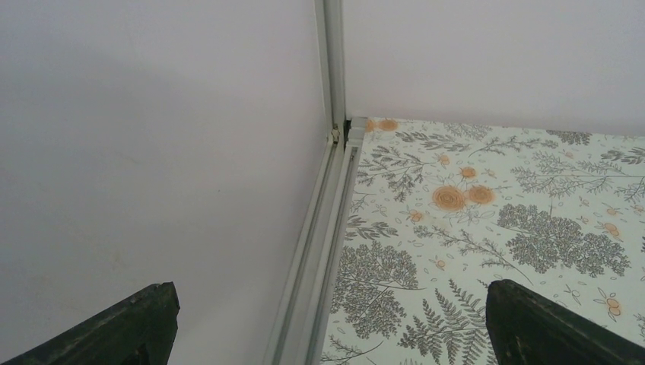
lens-to-surface at (x=204, y=344) distance ... 22.3cm.
the desk @ (x=494, y=198) depth estimate ... 41.2cm.
nearest to cam (the surface at (x=223, y=265)|the surface at (x=329, y=106)) ... The surface at (x=223, y=265).
more remote of the surface at (x=68, y=338) and the surface at (x=428, y=321) ... The surface at (x=428, y=321).
